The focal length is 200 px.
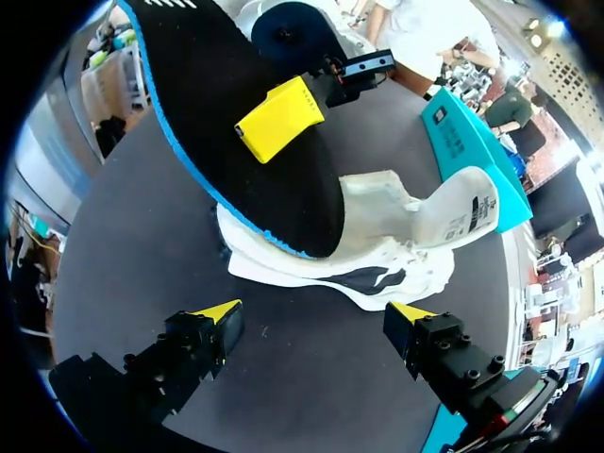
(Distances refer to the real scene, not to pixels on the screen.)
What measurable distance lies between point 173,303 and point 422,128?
0.662 meters

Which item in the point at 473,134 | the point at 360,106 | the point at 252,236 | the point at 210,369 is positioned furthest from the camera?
the point at 360,106

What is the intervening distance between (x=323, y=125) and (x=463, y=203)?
28.0 cm

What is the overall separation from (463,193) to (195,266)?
25.9 centimetres

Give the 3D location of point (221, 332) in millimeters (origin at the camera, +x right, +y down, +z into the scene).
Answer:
(-43, 45, 75)

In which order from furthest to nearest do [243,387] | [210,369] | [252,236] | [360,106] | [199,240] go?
[360,106] → [199,240] → [243,387] → [252,236] → [210,369]

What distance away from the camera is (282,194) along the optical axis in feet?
0.281

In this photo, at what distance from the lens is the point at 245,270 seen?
0.184 metres

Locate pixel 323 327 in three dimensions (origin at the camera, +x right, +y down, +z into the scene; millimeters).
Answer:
(9, 102, 198)

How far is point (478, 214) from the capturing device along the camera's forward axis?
0.352ft

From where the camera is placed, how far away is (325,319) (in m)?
0.201

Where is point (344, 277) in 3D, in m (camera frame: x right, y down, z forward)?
(0.024, 0.037, 0.157)

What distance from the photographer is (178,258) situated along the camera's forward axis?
177 mm

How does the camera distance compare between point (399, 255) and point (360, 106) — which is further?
point (360, 106)

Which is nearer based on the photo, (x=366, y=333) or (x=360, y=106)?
(x=366, y=333)

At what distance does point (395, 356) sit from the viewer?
20.5 cm

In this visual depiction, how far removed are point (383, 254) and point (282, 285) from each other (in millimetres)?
113

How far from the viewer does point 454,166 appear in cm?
34.3

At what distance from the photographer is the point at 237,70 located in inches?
2.47

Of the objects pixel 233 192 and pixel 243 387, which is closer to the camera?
pixel 233 192

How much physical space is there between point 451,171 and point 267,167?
1.425 feet

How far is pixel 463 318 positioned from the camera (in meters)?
0.260

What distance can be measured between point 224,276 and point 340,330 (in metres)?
0.138
